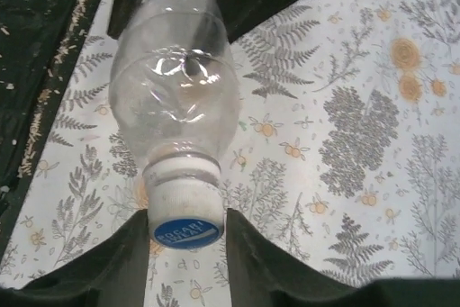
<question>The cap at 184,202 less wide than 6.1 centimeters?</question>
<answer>Yes.</answer>
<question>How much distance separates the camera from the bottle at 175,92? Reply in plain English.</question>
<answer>The distance from the camera to the bottle at 175,92 is 14.1 centimeters.</answer>
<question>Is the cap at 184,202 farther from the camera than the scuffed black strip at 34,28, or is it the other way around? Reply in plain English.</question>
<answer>Out of the cap at 184,202 and the scuffed black strip at 34,28, the one further from the camera is the scuffed black strip.</answer>
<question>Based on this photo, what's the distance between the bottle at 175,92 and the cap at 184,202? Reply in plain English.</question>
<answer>The distance separating the bottle at 175,92 and the cap at 184,202 is roughly 4.6 centimeters.</answer>
